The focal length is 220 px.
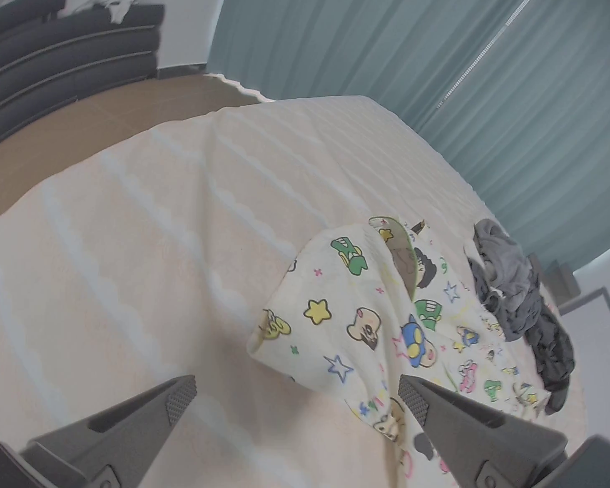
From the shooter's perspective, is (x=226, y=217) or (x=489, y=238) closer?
(x=226, y=217)

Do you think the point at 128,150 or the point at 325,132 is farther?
the point at 325,132

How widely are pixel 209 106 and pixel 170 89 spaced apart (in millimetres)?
374

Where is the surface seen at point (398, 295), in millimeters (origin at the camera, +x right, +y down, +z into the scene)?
(93, 49, 200)

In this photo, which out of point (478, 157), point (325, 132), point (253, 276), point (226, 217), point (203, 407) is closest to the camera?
point (203, 407)

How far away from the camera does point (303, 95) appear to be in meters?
1.40

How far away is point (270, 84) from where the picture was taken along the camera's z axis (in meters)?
1.44

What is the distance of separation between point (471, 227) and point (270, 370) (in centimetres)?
68.0

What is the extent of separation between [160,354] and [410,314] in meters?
0.21

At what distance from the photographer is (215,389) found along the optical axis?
11.0 cm

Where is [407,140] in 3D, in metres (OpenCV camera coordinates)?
(0.399, -0.411, 0.773)

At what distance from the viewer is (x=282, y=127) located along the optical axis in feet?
1.23

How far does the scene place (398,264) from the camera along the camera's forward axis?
23.3 centimetres

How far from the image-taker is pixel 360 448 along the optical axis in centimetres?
11.7

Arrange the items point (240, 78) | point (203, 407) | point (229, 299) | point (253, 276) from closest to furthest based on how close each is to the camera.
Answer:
point (203, 407) → point (229, 299) → point (253, 276) → point (240, 78)

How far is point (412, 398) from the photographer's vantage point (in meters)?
0.07

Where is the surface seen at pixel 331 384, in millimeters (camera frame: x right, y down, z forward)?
(20, 102, 136)

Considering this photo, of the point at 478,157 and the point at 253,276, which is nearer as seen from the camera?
the point at 253,276

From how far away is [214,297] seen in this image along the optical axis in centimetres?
15.2

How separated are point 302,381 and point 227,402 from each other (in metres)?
0.05

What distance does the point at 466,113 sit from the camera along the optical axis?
98.7cm

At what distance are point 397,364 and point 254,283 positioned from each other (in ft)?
0.48

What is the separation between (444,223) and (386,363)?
0.42 m
